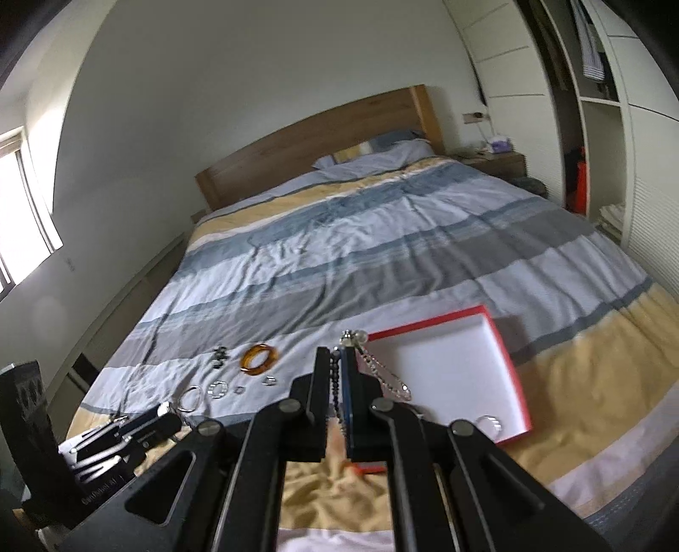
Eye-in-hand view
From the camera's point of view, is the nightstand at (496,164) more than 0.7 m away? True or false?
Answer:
True.
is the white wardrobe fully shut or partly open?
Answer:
it's partly open, with some of the shelves and clothes inside showing.
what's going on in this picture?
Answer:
a black gripper is over a bed in a bedroom, with a red-edged white tray and some bracelets and other small jewelry laid out on the covers.
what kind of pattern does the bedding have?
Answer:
it has wide stripes in grey, white, blue-grey and yellow.
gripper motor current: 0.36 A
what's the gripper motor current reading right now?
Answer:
the gripper motor current is 0.36 A.
